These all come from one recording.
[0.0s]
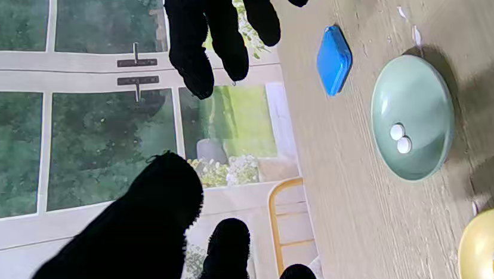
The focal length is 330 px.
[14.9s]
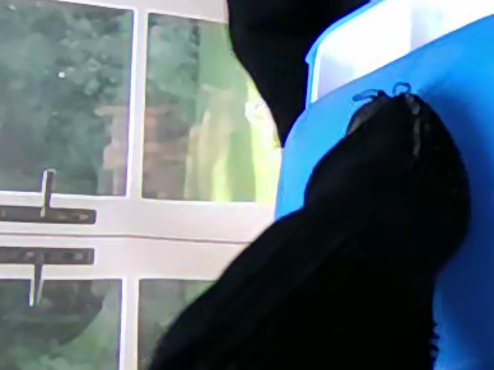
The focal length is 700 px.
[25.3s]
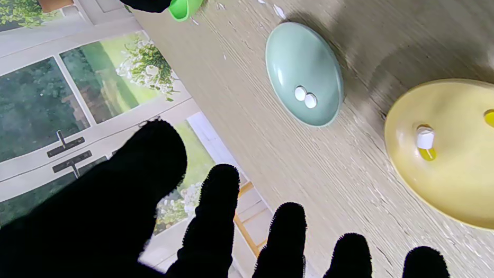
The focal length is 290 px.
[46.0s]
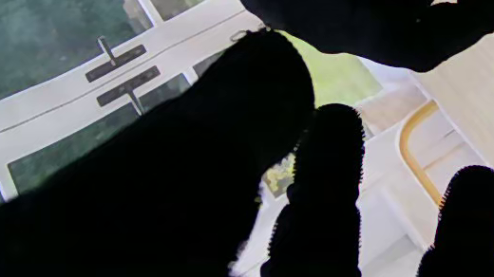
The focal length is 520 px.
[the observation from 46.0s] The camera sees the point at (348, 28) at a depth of 18 cm.
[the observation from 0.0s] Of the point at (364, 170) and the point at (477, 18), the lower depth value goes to the point at (477, 18).
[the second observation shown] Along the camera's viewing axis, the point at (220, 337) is 7 cm out.
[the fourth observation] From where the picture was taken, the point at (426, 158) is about 60 cm away.
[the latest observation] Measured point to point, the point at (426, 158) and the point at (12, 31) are 57 cm apart.
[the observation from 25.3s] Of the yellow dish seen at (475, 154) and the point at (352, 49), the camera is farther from the point at (352, 49).
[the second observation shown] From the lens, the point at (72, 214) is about 68 cm away.
